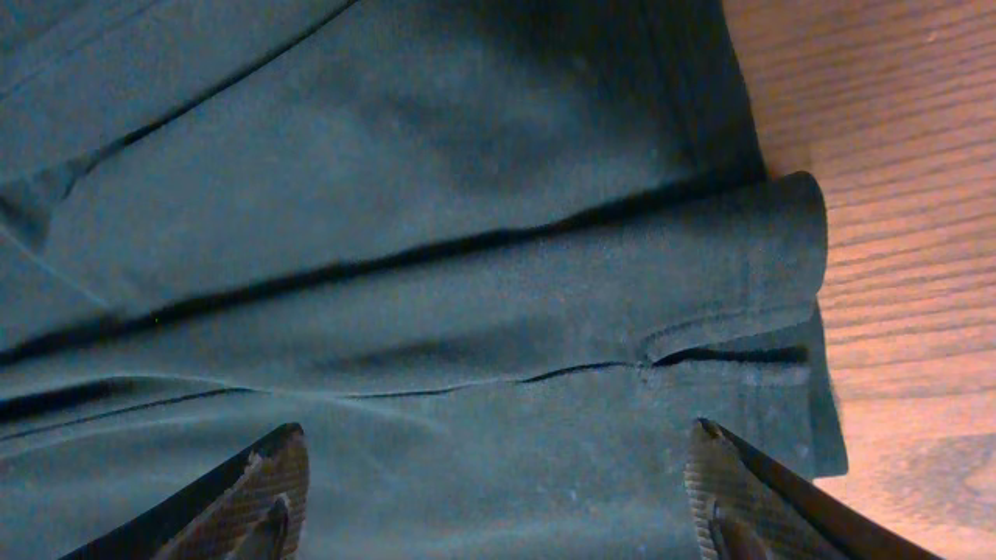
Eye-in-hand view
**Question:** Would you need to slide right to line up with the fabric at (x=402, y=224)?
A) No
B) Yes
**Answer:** A

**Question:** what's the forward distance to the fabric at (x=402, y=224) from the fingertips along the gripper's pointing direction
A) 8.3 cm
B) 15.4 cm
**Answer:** A

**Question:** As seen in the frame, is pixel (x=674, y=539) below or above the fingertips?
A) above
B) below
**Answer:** B

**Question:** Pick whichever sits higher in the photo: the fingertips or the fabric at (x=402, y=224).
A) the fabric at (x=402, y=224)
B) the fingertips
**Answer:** A

